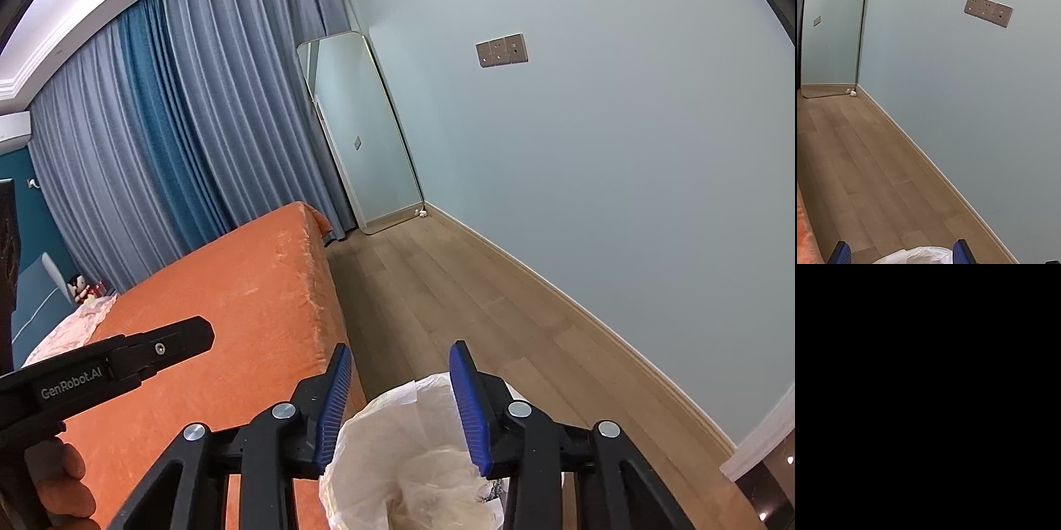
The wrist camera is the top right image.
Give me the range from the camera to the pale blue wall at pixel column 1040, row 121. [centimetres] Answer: approximately 85.3 centimetres
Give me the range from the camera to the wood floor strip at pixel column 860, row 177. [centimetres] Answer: approximately 121.7 centimetres
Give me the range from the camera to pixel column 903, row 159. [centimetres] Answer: approximately 145.0 centimetres
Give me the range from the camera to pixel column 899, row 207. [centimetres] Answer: approximately 112.4 centimetres
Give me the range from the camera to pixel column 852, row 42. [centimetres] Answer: approximately 193.5 centimetres
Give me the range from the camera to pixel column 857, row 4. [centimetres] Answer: approximately 179.5 centimetres
